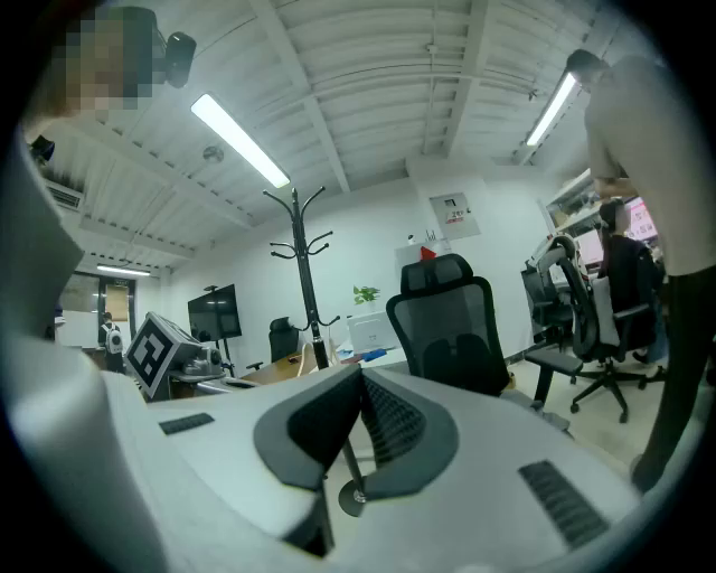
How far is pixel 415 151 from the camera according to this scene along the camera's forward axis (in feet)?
6.095

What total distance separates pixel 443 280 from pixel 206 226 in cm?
351.9

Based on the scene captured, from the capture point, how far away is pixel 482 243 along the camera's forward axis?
1.646 m

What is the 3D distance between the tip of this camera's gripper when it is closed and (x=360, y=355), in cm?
96.1

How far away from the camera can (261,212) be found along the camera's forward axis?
7.878 ft

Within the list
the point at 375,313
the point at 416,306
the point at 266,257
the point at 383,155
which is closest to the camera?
the point at 416,306

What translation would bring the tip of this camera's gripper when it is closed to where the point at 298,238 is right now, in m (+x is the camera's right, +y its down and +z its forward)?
(-0.276, -0.260, 0.623)

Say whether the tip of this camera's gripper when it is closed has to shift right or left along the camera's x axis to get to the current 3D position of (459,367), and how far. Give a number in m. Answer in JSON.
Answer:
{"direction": "right", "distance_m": 0.440}

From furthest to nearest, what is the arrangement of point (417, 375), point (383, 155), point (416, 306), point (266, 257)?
point (266, 257), point (383, 155), point (416, 306), point (417, 375)

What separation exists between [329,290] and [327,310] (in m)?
0.251

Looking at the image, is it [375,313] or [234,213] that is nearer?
[375,313]

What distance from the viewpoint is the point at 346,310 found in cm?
201.4

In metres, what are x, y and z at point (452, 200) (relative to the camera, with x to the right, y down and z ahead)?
(1.097, -0.995, 1.745)

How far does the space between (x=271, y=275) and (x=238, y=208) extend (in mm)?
1232

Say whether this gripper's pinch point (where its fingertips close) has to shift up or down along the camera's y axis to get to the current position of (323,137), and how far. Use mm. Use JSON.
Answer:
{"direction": "up", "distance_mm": 1481}

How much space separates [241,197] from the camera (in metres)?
1.976

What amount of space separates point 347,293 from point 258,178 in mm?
1894

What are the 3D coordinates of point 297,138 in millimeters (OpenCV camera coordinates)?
(-667, -1542, 1387)

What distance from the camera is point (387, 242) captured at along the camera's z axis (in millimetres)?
2030

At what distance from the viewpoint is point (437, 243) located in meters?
1.397

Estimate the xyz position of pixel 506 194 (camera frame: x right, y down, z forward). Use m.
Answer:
(2.030, -1.257, 1.743)

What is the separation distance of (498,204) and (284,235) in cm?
295.2

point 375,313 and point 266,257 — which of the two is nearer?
point 375,313

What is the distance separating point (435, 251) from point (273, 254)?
1268 millimetres

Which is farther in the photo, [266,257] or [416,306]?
[266,257]

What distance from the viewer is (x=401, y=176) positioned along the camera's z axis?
6.951ft

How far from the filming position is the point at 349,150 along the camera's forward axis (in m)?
1.717
